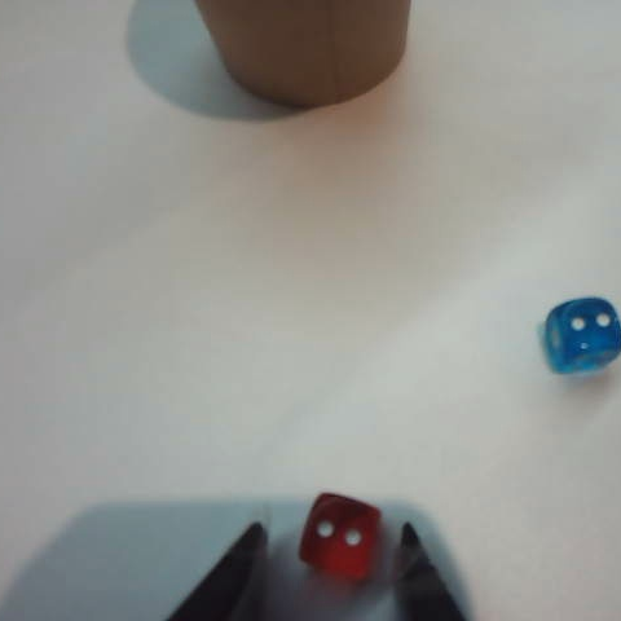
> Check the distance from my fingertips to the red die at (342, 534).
It measures 0.3 cm.
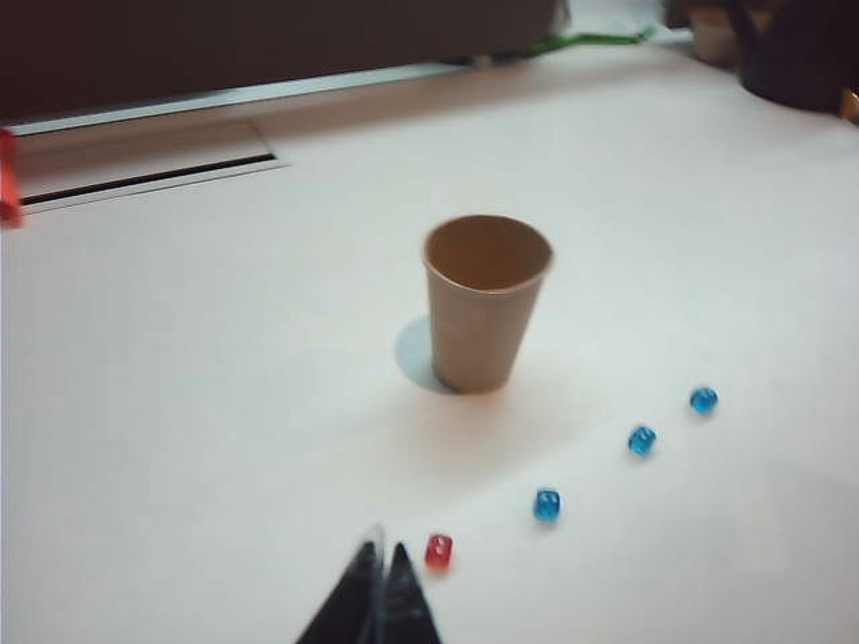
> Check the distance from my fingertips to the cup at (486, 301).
It measures 22.3 cm.
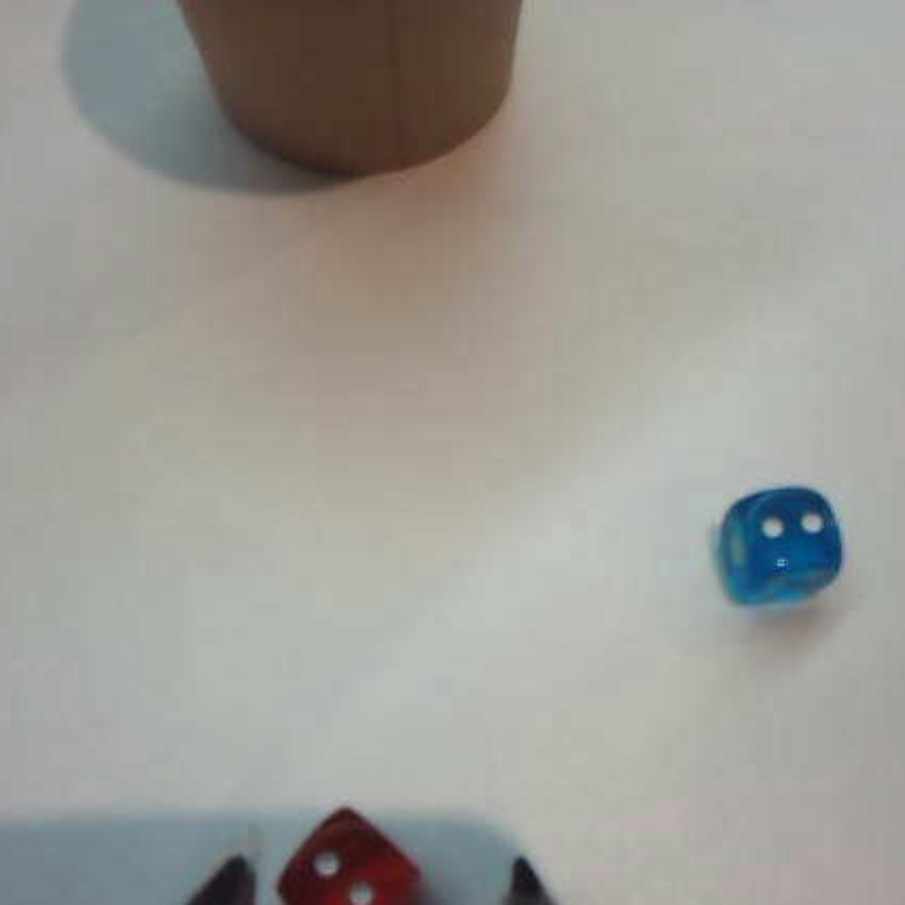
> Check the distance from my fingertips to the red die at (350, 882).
It measures 0.6 cm.
